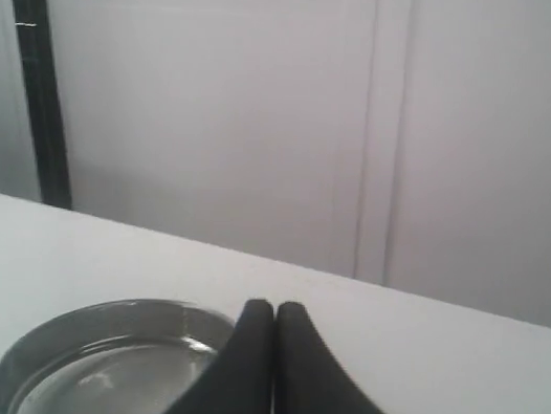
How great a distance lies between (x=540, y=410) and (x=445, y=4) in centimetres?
68.8

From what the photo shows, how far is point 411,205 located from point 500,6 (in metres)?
0.403

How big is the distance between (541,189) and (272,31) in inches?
23.33

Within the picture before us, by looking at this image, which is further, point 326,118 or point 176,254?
point 326,118

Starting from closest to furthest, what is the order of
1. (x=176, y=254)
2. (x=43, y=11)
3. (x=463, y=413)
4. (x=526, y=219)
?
(x=463, y=413) → (x=176, y=254) → (x=526, y=219) → (x=43, y=11)

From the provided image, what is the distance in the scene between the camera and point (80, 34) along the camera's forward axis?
1.172 m

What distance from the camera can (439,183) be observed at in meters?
1.032

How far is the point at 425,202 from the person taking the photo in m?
1.062

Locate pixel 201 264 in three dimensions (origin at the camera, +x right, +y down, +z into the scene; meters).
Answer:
(-0.109, 0.085, 0.765)

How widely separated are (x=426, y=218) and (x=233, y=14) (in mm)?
578

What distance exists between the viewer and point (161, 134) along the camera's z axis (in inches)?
48.33

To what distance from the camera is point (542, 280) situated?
3.335 feet

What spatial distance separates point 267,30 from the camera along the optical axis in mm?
1044

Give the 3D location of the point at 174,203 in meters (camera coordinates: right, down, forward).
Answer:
(-0.259, -0.008, 1.323)

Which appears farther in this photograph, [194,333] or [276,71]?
[276,71]

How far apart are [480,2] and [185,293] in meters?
0.689

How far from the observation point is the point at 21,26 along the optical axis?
3.931 ft

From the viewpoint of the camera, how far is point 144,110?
3.963 ft

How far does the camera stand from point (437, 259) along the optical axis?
1103mm

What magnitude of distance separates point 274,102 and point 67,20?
0.509 metres

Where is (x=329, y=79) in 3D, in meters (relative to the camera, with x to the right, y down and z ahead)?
(0.109, -0.258, 1.039)

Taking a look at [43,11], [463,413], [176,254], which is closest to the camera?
[463,413]
